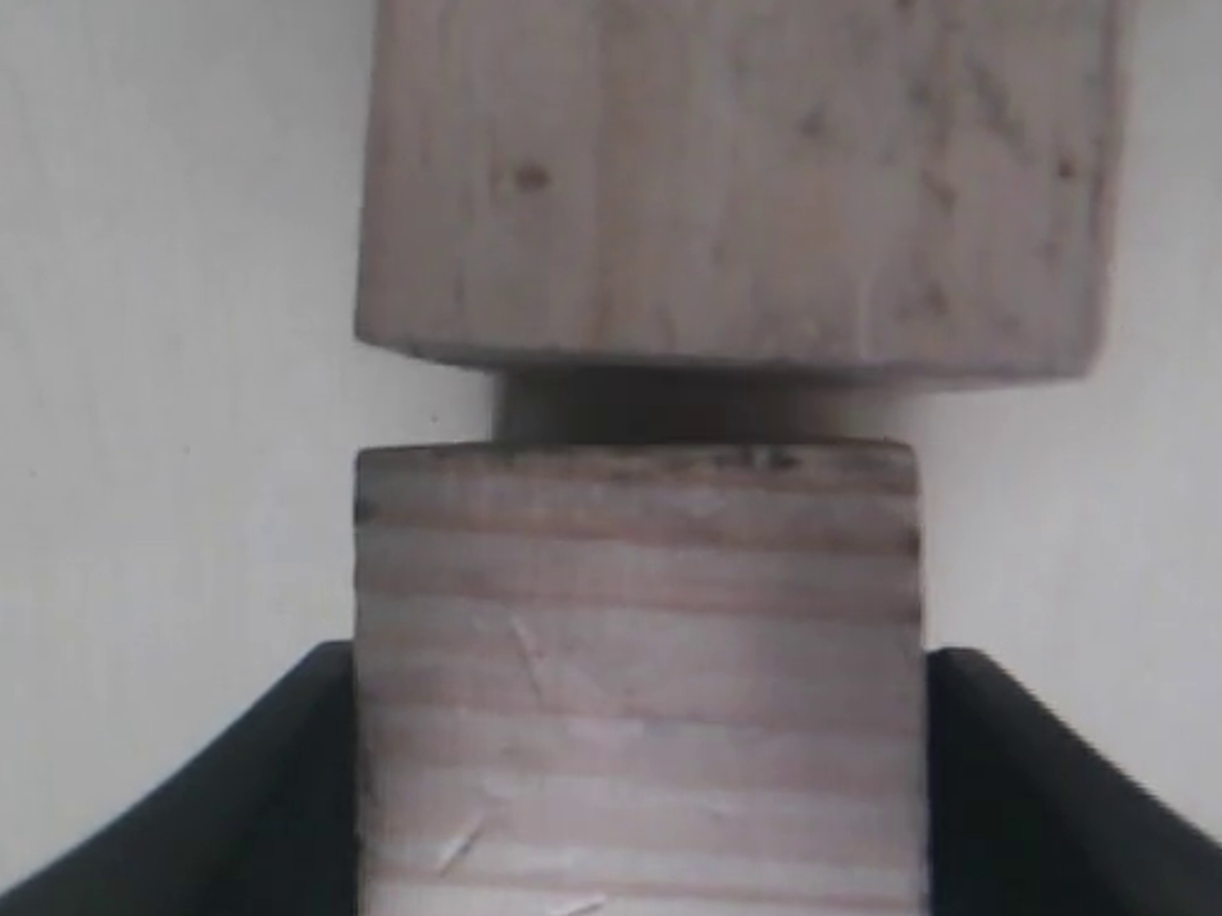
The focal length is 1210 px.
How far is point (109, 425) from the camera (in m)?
0.160
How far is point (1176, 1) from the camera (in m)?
0.157
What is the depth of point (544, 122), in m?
0.097
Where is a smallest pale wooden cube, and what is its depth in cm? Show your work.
Position in the image: (638, 665)
Opposite edges: (364, 741), (922, 737)
Span in pixels = sqrt((922 - 364)^2 + (741 - 737)^2) = 558 px
Real span ≈ 4.7 cm
Depth = focal length * real span / span in pixels = 1210 * 4.7 / 558 = 10.2 cm
